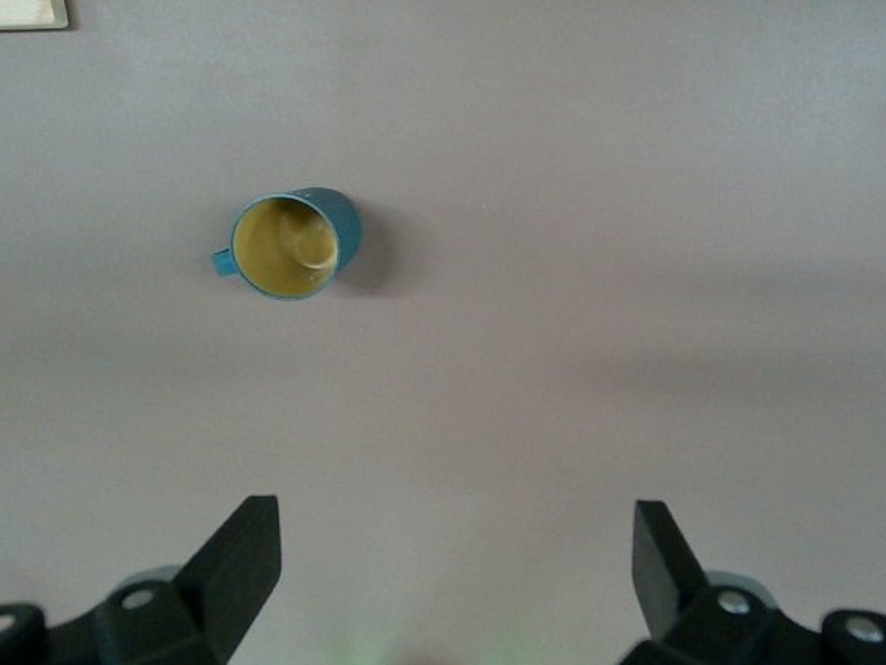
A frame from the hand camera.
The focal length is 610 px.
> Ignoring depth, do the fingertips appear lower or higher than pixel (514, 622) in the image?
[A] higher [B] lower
A
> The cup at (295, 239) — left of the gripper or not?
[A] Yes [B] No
A
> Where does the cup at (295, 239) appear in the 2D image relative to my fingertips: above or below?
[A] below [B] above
B
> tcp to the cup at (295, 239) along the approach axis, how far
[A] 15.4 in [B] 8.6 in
A
